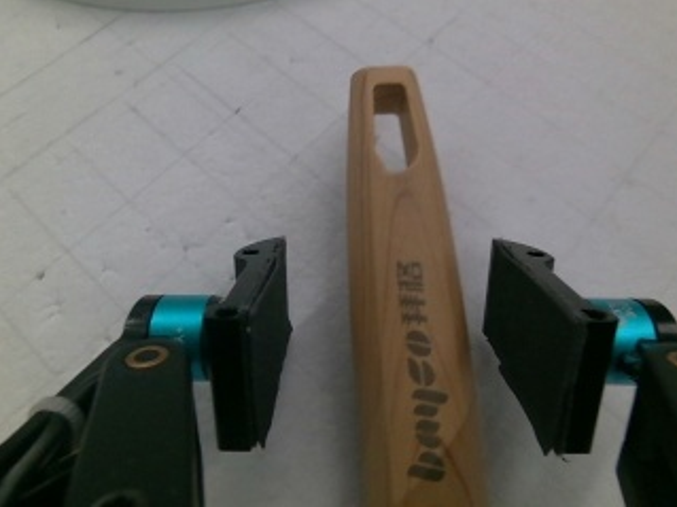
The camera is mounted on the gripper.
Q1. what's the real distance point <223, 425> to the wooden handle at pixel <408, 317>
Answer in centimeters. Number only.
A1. 3.8

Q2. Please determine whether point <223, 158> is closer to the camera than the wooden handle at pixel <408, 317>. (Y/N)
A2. N

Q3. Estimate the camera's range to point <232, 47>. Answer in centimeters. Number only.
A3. 14.3

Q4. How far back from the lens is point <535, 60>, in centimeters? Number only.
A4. 14.2

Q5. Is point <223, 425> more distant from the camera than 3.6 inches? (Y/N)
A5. N

